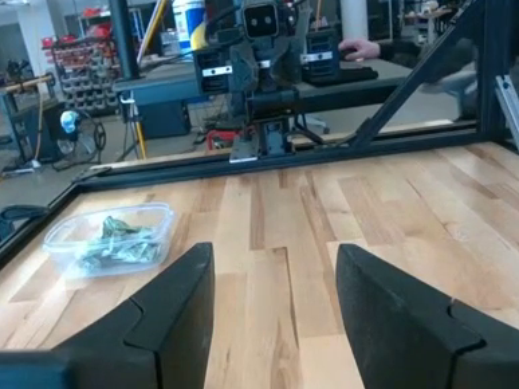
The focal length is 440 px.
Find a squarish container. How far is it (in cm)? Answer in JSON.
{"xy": [94, 248], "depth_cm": 42.7}
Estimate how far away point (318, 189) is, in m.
0.480
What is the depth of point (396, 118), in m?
0.660
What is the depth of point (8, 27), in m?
3.241
